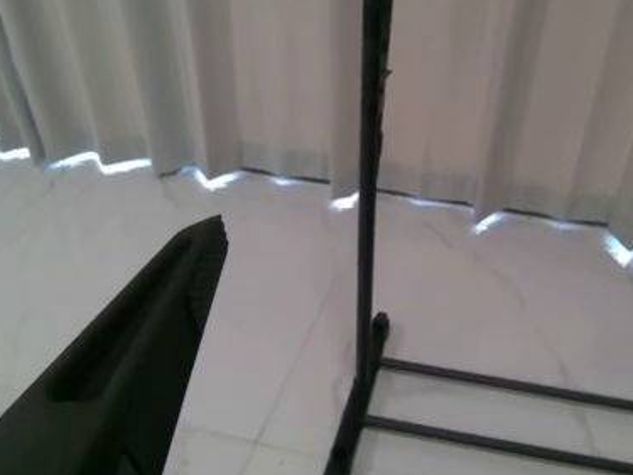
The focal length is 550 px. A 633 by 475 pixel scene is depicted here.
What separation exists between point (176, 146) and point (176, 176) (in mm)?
90

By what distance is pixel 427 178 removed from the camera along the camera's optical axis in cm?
156.2

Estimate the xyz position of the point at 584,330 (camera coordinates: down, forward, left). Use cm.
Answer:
(20.5, 113.1, -59.2)

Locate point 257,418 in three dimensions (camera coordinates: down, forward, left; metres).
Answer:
(0.316, 0.972, 0.099)

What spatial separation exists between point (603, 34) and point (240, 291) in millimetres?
1029

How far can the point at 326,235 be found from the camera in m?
1.46

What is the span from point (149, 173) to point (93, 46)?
14.71 inches

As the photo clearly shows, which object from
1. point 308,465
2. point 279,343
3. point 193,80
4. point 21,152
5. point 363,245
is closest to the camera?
point 363,245

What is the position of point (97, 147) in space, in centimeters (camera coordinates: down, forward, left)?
(-26.7, 173.9, 64.3)

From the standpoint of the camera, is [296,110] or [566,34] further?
[296,110]

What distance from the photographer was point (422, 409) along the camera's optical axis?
0.97 meters

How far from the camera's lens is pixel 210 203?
1.58 m

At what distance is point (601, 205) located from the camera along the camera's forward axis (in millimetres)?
1434

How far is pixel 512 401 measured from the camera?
3.205 ft

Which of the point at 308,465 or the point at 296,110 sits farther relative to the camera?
the point at 296,110

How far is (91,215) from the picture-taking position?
5.048 feet

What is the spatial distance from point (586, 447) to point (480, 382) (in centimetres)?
21.5

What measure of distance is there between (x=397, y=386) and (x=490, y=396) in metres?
0.17

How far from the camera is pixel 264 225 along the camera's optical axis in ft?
4.91

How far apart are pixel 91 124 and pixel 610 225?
1.51 meters

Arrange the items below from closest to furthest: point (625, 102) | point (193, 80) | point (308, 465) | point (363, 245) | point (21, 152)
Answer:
point (363, 245), point (308, 465), point (625, 102), point (193, 80), point (21, 152)

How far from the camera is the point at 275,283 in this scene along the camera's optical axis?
1288 mm
